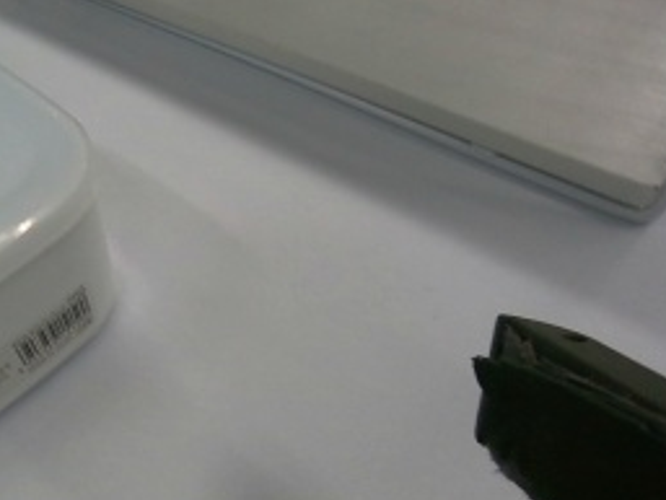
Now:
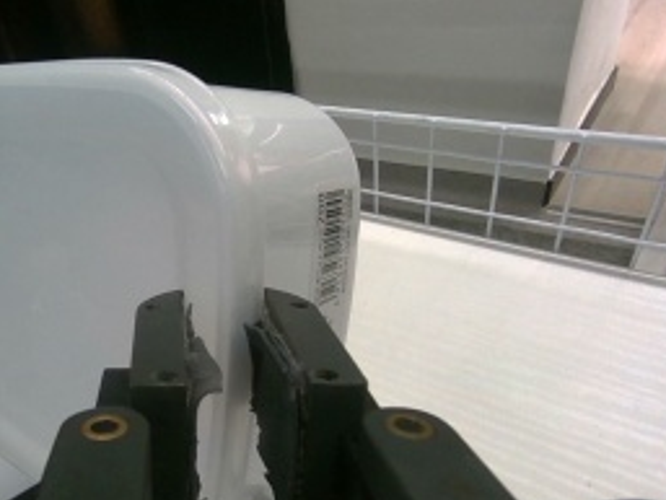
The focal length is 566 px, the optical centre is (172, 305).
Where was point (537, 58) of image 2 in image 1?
out of view
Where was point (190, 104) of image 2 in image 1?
out of view
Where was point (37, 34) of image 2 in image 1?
out of view
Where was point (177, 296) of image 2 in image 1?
moved
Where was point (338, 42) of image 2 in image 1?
out of view
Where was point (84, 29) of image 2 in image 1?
out of view
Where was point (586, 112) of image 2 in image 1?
out of view
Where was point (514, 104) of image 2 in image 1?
out of view
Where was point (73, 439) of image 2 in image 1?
on the gripper
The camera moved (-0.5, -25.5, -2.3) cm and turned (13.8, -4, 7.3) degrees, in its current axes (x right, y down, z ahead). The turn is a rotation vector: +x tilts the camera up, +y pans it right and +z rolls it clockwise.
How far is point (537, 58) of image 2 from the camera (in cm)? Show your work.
Same point in image 1: out of view, so can't triangulate
Depth ≈ 135.8 cm
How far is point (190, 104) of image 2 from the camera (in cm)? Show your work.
Same point in image 1: out of view, so can't triangulate
Depth ≈ 10.8 cm
